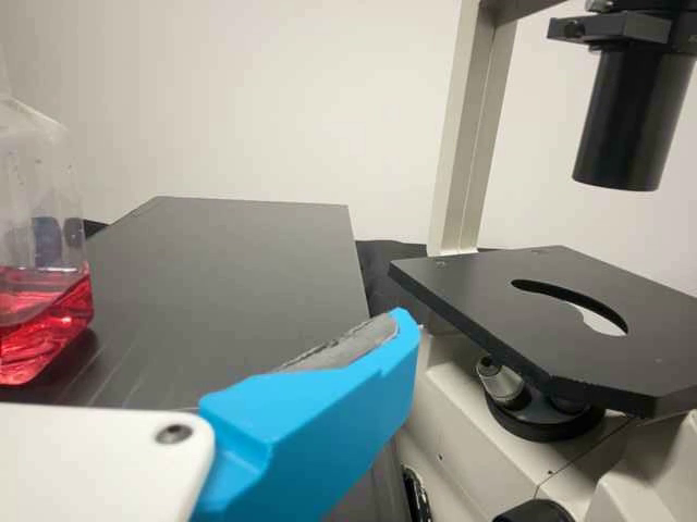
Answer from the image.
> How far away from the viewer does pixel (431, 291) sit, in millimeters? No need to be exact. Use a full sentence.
From where the picture was taken, pixel (431, 291) is about 321 mm away.
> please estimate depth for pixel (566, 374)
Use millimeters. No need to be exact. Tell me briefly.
Along the camera's viewing axis, pixel (566, 374) is 231 mm out.
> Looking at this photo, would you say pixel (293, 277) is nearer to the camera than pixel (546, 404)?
no
